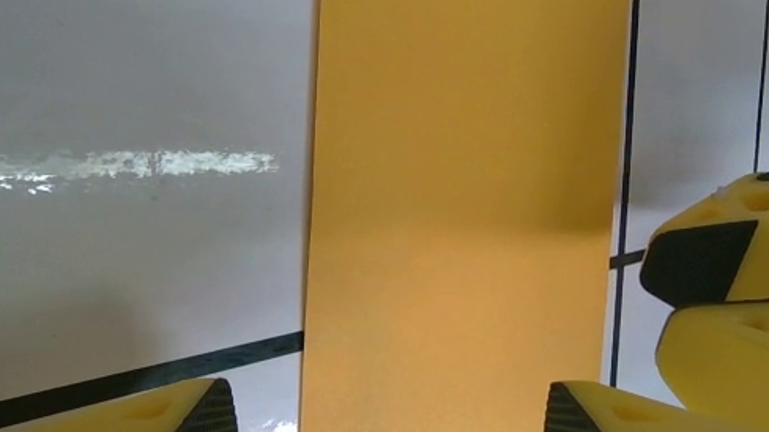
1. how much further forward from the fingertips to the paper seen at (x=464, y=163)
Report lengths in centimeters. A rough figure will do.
6 centimeters
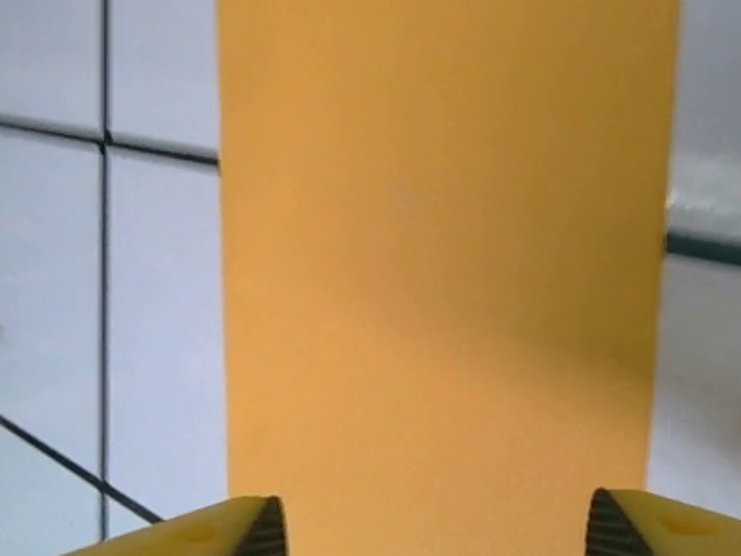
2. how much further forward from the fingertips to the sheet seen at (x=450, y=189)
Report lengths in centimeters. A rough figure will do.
5 centimeters
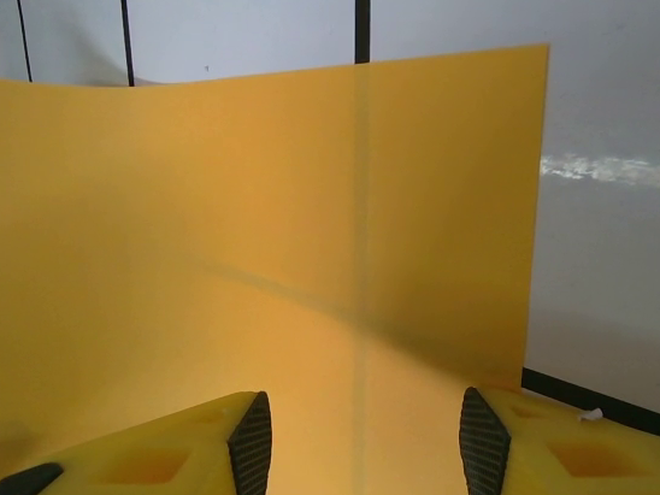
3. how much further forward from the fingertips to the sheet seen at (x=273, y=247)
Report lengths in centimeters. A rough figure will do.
4 centimeters
